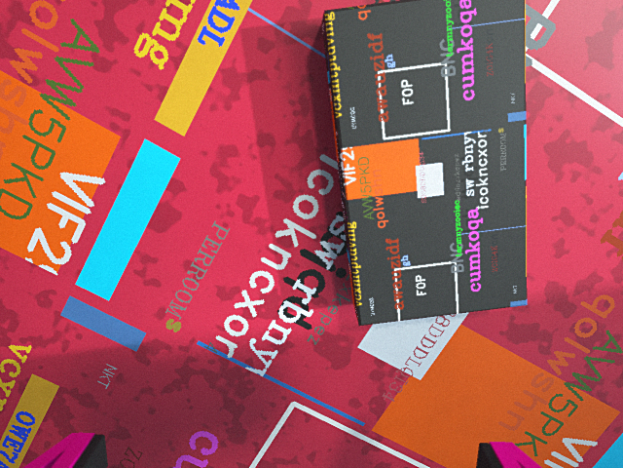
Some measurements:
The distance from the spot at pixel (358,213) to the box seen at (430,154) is 2.6 centimetres.
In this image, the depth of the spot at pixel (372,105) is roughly 13.2 centimetres.
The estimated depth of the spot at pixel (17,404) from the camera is 17.8 centimetres.
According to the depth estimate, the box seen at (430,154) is 13.5 centimetres from the camera.
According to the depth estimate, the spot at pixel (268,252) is 16.4 centimetres from the camera.
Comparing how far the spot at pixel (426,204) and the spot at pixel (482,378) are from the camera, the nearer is the spot at pixel (426,204).
